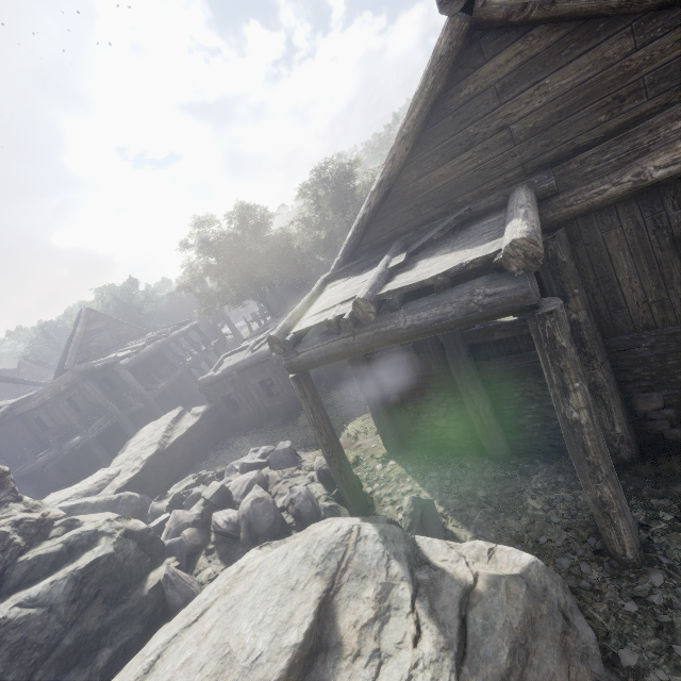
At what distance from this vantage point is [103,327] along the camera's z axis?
882 inches

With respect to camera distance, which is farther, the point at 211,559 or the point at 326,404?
the point at 326,404

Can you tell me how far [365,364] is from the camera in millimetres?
8414

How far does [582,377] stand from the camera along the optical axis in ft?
13.5

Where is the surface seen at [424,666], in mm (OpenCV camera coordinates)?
(866, 3382, 3531)

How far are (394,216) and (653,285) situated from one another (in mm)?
4276

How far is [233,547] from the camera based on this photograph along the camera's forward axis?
7.46 meters

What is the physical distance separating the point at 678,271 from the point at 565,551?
442 cm

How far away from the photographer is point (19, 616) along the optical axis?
5.17 metres

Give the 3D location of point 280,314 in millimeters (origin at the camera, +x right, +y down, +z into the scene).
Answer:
(-4072, -1766, 23062)

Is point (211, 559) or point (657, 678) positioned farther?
point (211, 559)

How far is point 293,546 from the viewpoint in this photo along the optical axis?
5.11 metres

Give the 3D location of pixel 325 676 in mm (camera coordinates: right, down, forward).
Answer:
(-169, 3680, 3732)

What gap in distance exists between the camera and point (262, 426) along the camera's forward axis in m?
15.0

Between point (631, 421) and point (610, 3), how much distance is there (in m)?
6.05

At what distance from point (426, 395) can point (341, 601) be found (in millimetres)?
4669

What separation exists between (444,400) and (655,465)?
3656mm

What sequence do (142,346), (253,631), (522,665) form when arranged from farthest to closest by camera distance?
(142,346)
(253,631)
(522,665)

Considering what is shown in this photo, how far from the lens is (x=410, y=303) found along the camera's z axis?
500 centimetres

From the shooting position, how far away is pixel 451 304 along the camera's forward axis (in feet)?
14.8

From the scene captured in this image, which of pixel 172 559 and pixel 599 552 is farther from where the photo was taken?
pixel 172 559

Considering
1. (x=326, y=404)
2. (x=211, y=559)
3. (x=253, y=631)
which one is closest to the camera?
(x=253, y=631)

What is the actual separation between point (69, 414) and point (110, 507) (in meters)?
11.7
